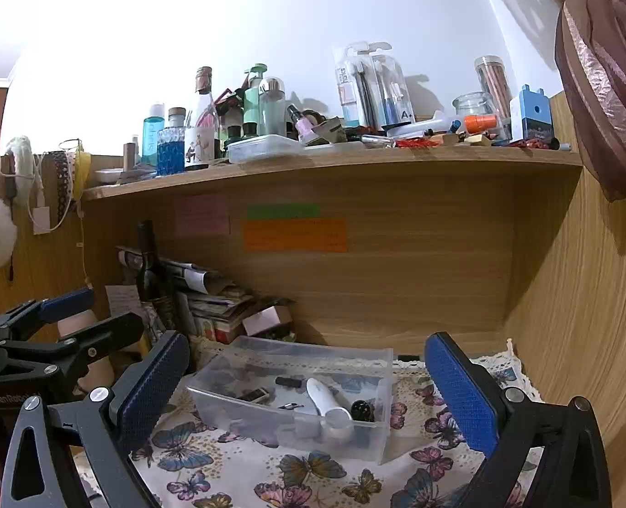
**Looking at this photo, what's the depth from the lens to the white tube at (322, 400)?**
approximately 35.0 centimetres

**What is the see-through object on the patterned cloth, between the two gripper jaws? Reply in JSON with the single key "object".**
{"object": "clear plastic bin"}

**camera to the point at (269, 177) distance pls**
approximately 34.7 centimetres

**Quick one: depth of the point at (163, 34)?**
approximately 52.9 centimetres

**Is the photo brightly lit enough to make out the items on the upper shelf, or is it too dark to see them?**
Bright enough to see them

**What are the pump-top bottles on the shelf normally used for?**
Dispensing liquid

